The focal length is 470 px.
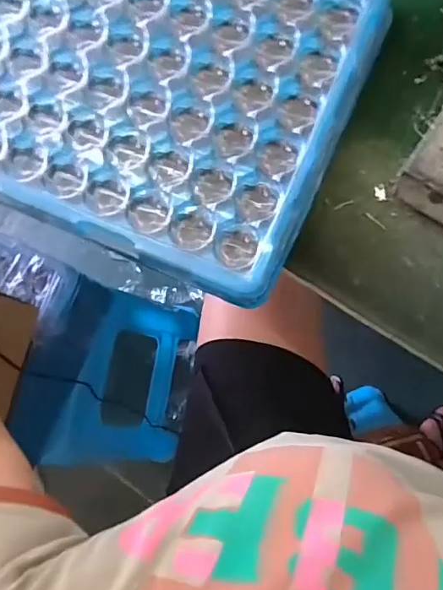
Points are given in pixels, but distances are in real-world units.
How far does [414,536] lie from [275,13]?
40.3 centimetres

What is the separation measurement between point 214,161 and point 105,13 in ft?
0.522

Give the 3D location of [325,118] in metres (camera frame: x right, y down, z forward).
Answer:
(0.080, -0.131, 0.375)

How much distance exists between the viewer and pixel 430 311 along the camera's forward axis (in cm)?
35.9

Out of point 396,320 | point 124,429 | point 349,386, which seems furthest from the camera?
point 349,386

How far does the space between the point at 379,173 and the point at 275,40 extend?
140 mm

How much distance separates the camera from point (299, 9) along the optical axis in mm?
414

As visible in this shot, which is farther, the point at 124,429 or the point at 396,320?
the point at 124,429

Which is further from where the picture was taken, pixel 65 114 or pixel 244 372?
pixel 244 372

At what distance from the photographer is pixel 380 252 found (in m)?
0.374

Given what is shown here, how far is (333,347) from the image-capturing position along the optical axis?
1083 millimetres

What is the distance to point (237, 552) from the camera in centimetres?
21.2

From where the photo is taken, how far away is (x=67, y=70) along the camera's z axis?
433 millimetres

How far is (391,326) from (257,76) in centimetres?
22.8

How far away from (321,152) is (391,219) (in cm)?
7.5

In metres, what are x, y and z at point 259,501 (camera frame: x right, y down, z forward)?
(0.021, 0.113, 0.243)

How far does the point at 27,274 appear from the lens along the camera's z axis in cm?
59.8

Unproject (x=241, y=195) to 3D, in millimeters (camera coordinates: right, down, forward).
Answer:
(17, -76, 386)

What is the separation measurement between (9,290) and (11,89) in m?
0.243

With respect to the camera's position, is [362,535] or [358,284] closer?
[362,535]

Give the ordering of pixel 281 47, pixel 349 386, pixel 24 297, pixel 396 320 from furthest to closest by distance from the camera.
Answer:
pixel 349 386
pixel 24 297
pixel 281 47
pixel 396 320

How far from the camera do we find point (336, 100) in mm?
380

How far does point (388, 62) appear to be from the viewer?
406mm
